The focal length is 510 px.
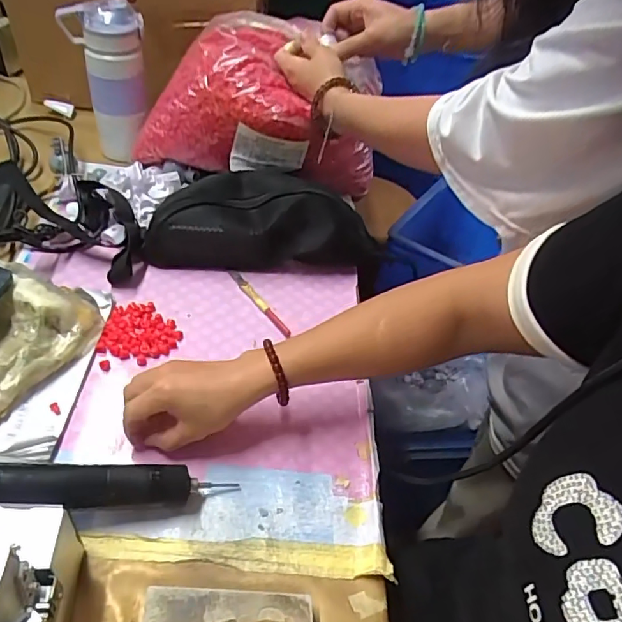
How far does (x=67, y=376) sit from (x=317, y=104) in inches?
15.89

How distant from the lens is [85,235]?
2.042 feet

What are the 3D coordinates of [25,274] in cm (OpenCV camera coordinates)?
(-29.3, -3.6, 50.6)

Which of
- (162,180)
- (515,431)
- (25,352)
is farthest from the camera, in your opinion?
(162,180)

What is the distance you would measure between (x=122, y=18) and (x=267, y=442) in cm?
66.4

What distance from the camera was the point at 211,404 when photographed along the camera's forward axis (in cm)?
40.3

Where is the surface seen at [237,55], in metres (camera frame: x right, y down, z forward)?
(-0.095, -0.314, 0.667)

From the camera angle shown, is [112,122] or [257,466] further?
[112,122]

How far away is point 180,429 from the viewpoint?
40.9 centimetres

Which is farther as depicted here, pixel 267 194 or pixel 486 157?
pixel 267 194

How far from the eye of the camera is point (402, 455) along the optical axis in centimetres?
93.4

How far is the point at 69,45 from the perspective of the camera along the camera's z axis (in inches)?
31.73

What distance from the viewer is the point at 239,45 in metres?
0.680

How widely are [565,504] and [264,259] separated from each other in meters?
0.453

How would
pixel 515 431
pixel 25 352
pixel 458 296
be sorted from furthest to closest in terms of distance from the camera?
1. pixel 515 431
2. pixel 25 352
3. pixel 458 296

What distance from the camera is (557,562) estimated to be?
0.213 m

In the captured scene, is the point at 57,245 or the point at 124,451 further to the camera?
the point at 57,245

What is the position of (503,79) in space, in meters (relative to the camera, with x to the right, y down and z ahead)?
(0.140, -0.168, 0.410)

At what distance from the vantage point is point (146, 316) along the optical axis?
545 millimetres

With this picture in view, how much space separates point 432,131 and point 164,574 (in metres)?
0.419

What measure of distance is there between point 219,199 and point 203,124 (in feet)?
0.418

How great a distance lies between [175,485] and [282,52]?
55.4 cm

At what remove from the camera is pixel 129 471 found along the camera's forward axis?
378 mm
